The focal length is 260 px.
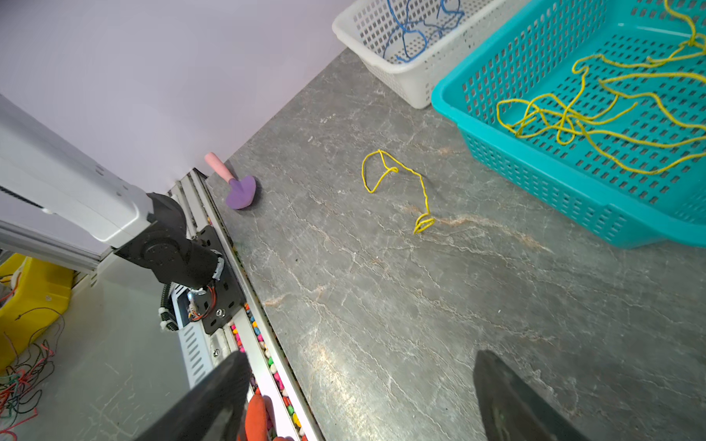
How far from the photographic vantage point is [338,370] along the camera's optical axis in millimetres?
304

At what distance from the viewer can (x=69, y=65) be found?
1.490ft

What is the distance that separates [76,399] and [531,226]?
2.370 feet

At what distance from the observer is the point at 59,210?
27.5 cm

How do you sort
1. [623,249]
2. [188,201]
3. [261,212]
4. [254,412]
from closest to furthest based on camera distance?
[623,249]
[254,412]
[261,212]
[188,201]

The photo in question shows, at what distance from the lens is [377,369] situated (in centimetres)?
28.8

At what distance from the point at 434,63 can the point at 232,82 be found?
452 mm

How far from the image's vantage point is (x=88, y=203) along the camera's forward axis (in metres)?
0.283

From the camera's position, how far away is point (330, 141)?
0.500m

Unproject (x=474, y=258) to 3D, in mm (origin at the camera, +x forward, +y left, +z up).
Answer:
(298, -140, -41)

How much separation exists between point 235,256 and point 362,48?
0.381 metres

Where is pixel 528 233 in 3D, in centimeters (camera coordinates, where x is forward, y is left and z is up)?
(28.7, -19.6, -1.4)

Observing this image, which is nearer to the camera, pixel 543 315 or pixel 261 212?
pixel 543 315

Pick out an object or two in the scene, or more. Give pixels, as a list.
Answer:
- single short yellow cable (392,169)

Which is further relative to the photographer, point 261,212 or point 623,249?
point 261,212

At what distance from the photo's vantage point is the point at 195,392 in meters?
0.077

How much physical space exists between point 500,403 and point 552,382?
21.9cm

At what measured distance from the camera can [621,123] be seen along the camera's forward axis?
0.295m
